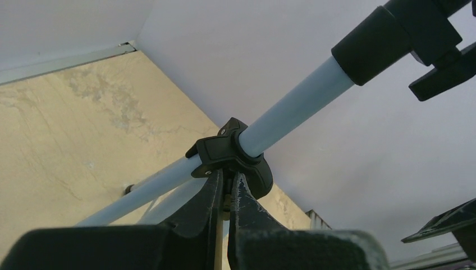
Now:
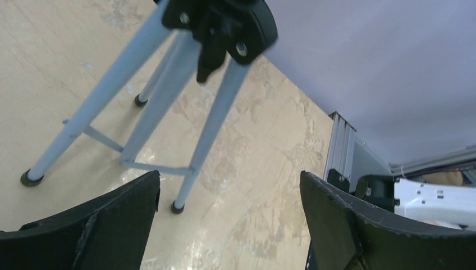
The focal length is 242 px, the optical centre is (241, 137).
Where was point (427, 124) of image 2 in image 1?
[395, 226]
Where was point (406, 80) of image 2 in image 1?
[372, 186]
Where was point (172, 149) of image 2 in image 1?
hidden
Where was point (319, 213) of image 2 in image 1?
on the gripper
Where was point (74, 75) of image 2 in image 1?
[76, 173]
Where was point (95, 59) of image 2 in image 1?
[98, 159]
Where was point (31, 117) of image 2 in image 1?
[23, 219]
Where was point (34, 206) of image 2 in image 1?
out of view
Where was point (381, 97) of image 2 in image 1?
[352, 199]
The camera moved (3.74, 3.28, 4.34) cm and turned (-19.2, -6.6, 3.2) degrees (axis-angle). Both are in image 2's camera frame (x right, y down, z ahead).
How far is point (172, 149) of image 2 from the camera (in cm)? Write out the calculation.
Match in image 1: hidden, so can't triangulate
Estimated depth ≈ 40.5 cm
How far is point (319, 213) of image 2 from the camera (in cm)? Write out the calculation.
Match in image 1: it moves with the camera, so can't triangulate
Estimated depth ≈ 11.1 cm
